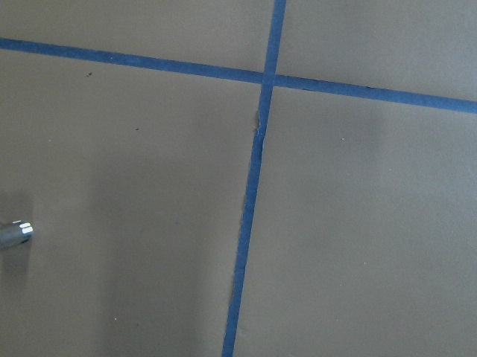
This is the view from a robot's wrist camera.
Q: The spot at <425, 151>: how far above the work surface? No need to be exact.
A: ~0mm
